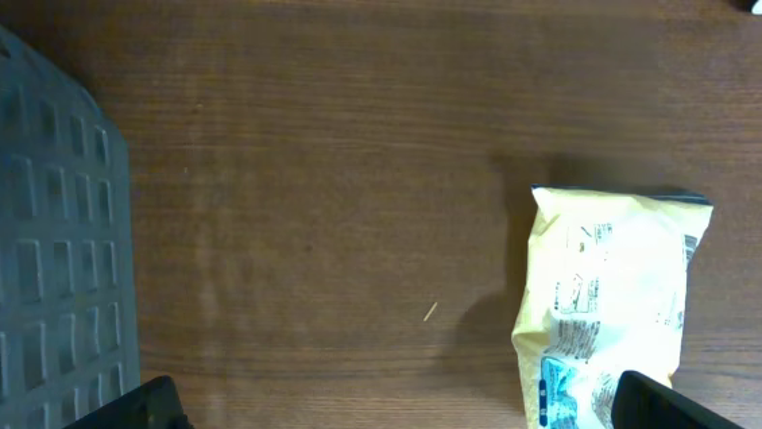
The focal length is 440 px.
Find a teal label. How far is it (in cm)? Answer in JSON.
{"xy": [559, 406], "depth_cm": 27.5}
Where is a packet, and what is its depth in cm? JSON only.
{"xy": [612, 242], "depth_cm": 29.3}
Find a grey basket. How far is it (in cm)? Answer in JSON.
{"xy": [53, 339], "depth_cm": 21.7}
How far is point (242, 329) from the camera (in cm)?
31.4
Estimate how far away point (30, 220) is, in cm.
20.4
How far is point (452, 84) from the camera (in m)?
0.321
